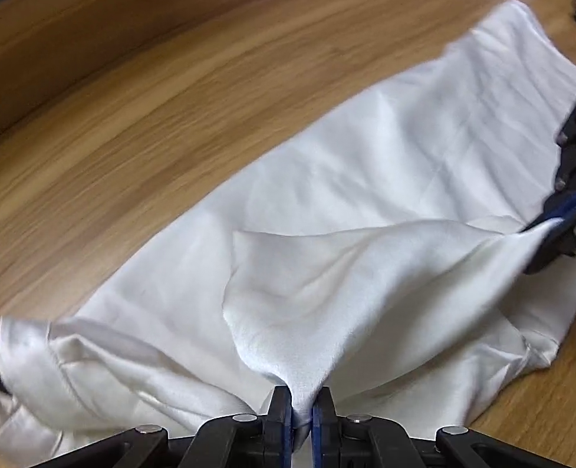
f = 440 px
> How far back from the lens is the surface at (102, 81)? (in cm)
Roughly 39.3 centimetres.
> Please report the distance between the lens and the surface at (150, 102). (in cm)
It's about 36.9 centimetres away.
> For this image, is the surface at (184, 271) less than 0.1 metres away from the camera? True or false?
false
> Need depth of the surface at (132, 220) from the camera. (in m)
Roughly 0.300 metres from the viewpoint.
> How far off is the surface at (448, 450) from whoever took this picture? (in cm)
7.9 centimetres from the camera.
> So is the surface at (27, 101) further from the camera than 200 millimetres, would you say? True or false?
true
